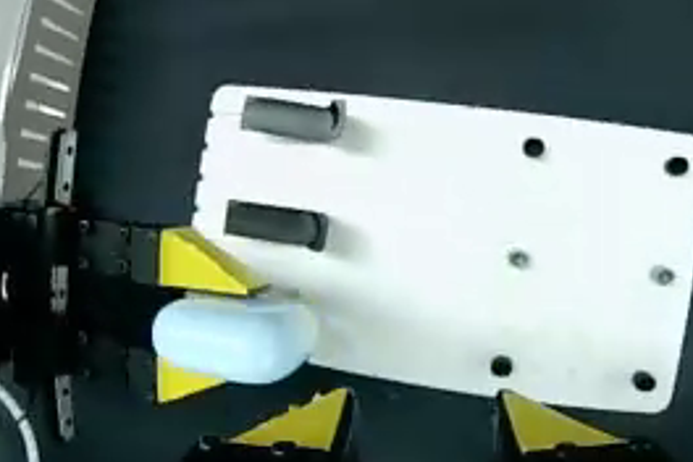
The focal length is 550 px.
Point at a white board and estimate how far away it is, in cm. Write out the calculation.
Pixel: (476, 255)
Edge pixels: (427, 385), (461, 106)
Apparent size = √((461 − 427)² + (385 − 106)²) = 281 px
True size ≈ 15.7 cm
Distance from the camera = focal length × true size / apparent size = 550 × 15.7 / 281 = 30.7 cm
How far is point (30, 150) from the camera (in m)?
0.314
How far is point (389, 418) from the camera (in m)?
0.307
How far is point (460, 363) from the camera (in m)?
0.294
